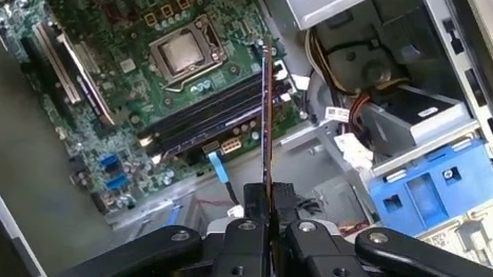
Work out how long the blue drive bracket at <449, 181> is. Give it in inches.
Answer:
3.2
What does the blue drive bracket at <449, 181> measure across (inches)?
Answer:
1.7
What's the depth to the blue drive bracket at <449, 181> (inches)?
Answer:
11.0
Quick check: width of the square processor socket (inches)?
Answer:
2.7
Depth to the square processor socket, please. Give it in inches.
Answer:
16.4
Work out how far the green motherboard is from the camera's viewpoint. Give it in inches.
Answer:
16.5
